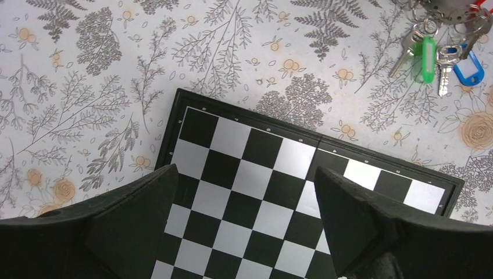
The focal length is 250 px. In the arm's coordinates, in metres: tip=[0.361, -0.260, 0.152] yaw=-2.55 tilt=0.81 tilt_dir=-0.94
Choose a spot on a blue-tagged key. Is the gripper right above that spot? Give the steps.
Blue-tagged key: at (468, 69)
Where the gripper would land: (250, 153)
Gap right in the image: about 0.234 m
Gap up in the image: about 0.091 m
Image right, in the arm's axes = (cos(yaw), sin(yaw)) = (cos(-2.55), sin(-2.55)) = (-0.830, -0.558)
Image up, in the arm's axes = (-sin(yaw), cos(yaw)) = (0.558, -0.830)
Move = gap right * image right + gap up * image up = 0.234 * (-0.830, -0.558) + 0.091 * (0.558, -0.830) = (-0.143, -0.206) m
Goal = tip + move = (0.361, -0.260) + (-0.143, -0.206) = (0.218, -0.466) m
Distance to move = sqrt((-0.143)^2 + (-0.206)^2) = 0.251 m
Lined up (within 0.02 m)? 0.251 >= 0.02, so no
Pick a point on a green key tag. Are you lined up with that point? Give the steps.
Green key tag: at (428, 42)
Where the gripper would land: (250, 153)
Gap right in the image: about 0.184 m
Gap up in the image: about 0.117 m
Image right, in the arm's axes = (cos(yaw), sin(yaw)) = (cos(-2.55), sin(-2.55)) = (-0.830, -0.558)
Image up, in the arm's axes = (-sin(yaw), cos(yaw)) = (0.558, -0.830)
Move = gap right * image right + gap up * image up = 0.184 * (-0.830, -0.558) + 0.117 * (0.558, -0.830) = (-0.087, -0.200) m
Goal = tip + move = (0.361, -0.260) + (-0.087, -0.200) = (0.274, -0.460) m
Distance to move = sqrt((-0.087)^2 + (-0.200)^2) = 0.218 m
Lined up (within 0.02 m)? 0.218 >= 0.02, so no
